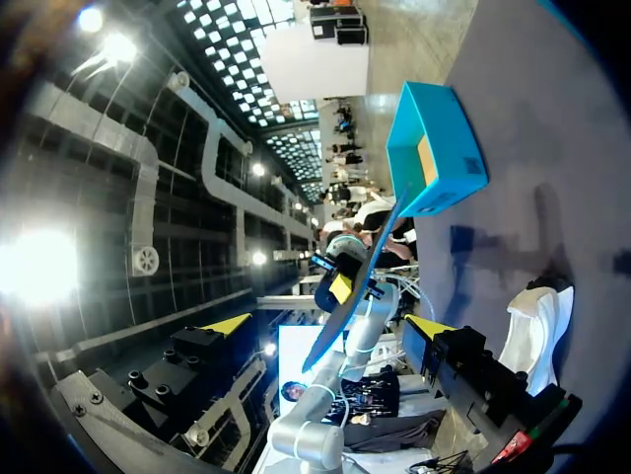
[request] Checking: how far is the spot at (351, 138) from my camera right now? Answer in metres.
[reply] Approximately 6.826 metres.
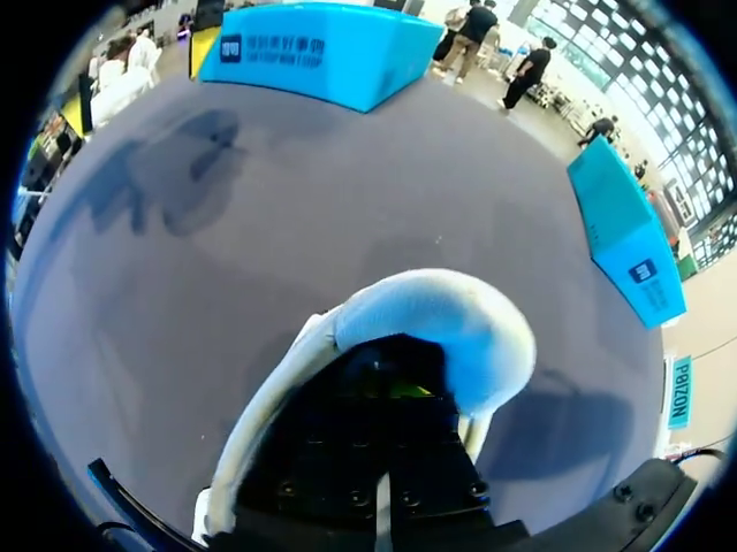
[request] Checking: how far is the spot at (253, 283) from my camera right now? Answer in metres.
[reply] Approximately 0.148 metres.
